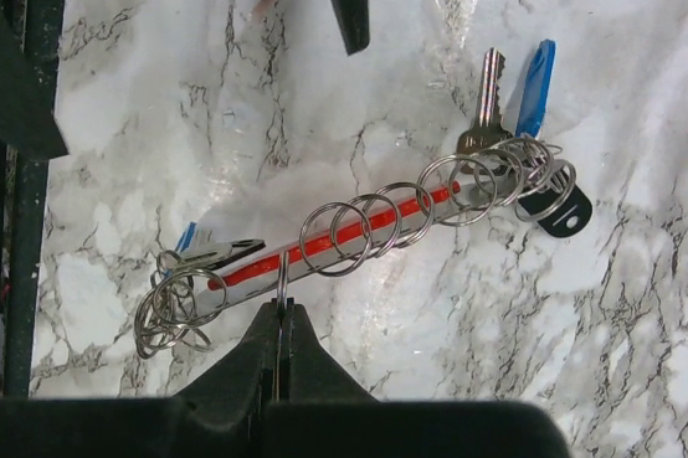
[request] Lateral shift needed to align the end effector with the blue-tagged key @ (538, 78)?
[reply] right: 102 millimetres
[request] Looking at this photo, what's the depth of the blue-tagged key @ (538, 78)?
[reply] 197 millimetres
